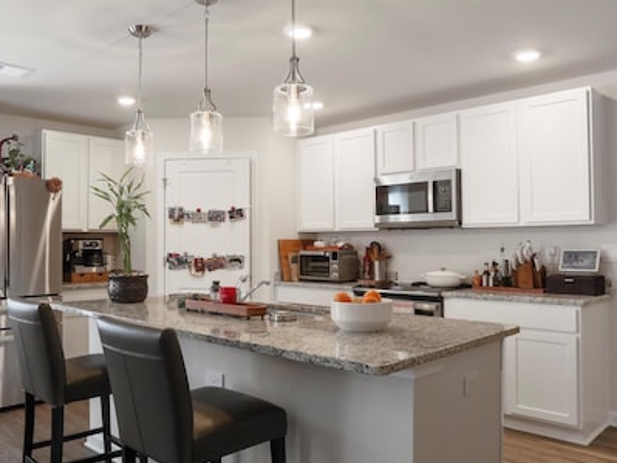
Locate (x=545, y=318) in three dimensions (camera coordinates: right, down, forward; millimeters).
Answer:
(1531, 567, 3785)

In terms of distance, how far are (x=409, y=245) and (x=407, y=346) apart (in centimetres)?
324

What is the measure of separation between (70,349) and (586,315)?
13.5 feet

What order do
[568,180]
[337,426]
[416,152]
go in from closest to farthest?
[337,426]
[568,180]
[416,152]

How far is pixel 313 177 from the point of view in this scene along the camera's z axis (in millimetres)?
5330

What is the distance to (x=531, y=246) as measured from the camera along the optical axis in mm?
4441

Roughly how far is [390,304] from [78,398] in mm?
1548

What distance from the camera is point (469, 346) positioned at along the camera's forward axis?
199 cm

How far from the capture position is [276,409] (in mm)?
2071

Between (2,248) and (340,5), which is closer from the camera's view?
(340,5)

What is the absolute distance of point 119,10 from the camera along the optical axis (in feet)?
9.13

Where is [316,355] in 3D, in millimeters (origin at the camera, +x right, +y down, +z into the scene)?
(21, 386, 1741)

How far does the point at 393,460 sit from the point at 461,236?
3.15 metres

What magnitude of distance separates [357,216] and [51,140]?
2813 mm

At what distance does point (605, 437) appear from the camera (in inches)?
151

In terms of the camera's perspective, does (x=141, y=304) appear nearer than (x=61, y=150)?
Yes

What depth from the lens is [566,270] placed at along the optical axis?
4.17 meters

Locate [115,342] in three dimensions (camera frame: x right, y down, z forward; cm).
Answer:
(-67, 39, 188)

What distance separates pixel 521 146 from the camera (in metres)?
4.14

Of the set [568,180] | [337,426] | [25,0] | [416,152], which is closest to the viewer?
[337,426]

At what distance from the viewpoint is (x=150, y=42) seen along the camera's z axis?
10.7 feet

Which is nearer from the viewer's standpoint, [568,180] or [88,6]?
[88,6]

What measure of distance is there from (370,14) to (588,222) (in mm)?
2073
